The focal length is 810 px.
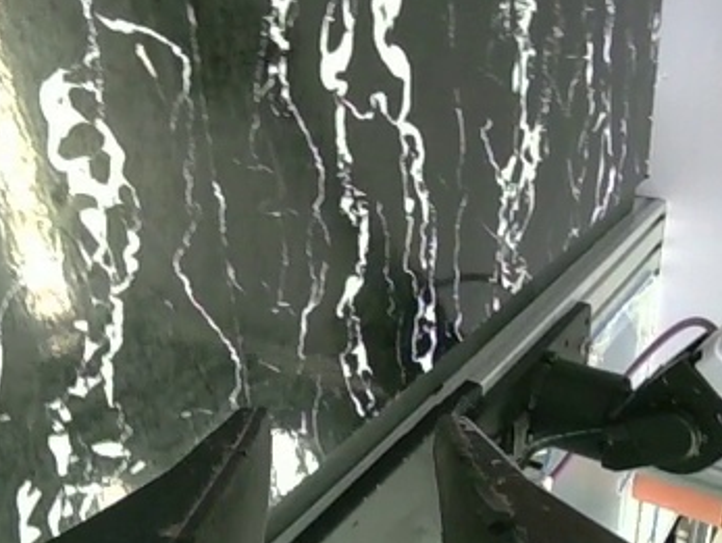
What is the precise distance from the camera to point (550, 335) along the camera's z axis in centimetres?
58.7

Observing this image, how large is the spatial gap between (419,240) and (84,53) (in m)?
0.219

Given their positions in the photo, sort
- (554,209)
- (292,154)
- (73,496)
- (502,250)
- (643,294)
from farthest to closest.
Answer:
1. (643,294)
2. (554,209)
3. (502,250)
4. (292,154)
5. (73,496)

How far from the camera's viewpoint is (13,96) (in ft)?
0.749

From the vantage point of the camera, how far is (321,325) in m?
0.367

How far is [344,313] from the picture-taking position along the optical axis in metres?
0.381

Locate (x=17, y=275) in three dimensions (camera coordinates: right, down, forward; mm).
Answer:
(-101, 1, 238)

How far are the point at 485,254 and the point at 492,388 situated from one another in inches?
3.63

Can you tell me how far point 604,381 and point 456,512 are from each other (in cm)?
45.0

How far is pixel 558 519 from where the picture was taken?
9.3 centimetres

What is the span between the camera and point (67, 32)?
0.782 feet

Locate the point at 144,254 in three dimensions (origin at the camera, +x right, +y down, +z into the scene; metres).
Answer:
(-0.073, -0.005, 0.276)

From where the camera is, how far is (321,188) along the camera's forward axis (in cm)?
34.9

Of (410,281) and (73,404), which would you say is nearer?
(73,404)

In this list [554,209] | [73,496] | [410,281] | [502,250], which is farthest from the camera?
[554,209]

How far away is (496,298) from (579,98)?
0.157 meters

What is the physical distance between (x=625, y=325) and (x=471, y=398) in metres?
0.309

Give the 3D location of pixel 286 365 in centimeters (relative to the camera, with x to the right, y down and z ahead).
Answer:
(-3.3, 4.1, 35.2)

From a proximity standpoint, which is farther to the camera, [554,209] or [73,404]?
[554,209]

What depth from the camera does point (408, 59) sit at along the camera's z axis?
385 mm

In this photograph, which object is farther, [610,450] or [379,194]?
[610,450]

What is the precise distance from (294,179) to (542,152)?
250mm

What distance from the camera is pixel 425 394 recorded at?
46.2 centimetres
